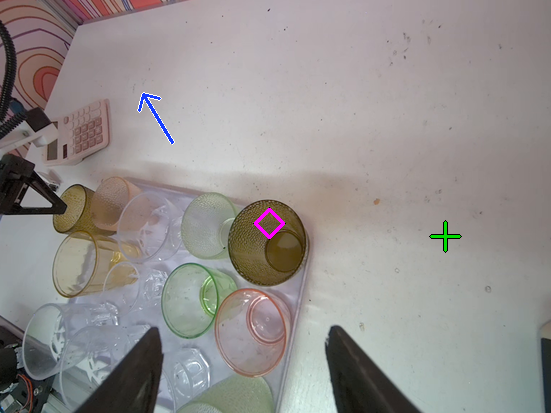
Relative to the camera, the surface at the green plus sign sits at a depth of 0.291 m.
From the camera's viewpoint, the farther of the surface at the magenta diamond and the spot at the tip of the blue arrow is the spot at the tip of the blue arrow.
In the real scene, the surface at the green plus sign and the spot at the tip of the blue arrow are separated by 0.550 m, point to point.
